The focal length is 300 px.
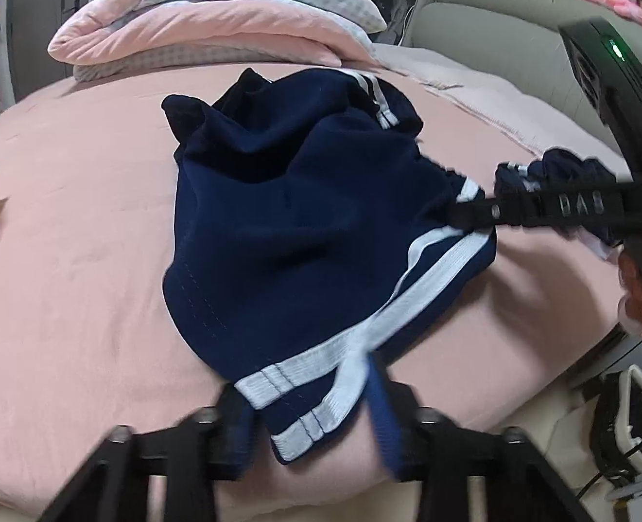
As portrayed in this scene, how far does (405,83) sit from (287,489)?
83.1 centimetres

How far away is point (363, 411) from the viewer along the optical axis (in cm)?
11.2

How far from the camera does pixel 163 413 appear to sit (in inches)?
3.94

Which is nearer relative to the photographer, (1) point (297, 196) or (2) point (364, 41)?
(1) point (297, 196)

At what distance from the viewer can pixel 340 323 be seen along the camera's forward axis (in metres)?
0.13

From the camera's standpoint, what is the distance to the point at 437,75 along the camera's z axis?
0.70 meters

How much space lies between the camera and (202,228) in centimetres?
14.0

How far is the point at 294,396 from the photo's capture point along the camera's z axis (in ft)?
0.34

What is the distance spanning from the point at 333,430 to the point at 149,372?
0.274ft

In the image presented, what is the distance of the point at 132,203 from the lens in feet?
0.64

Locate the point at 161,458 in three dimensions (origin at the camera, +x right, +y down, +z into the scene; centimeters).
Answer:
(-4.4, 5.4, 6.0)

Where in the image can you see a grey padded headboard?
[480, 39]

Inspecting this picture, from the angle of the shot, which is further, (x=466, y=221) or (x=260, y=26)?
(x=260, y=26)

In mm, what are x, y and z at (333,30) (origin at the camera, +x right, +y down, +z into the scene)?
(35, -597, 601)

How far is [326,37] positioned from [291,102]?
0.62m

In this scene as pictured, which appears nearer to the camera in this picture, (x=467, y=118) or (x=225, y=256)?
(x=225, y=256)

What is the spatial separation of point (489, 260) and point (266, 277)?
12.4 cm

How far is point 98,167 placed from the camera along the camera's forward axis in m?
0.23
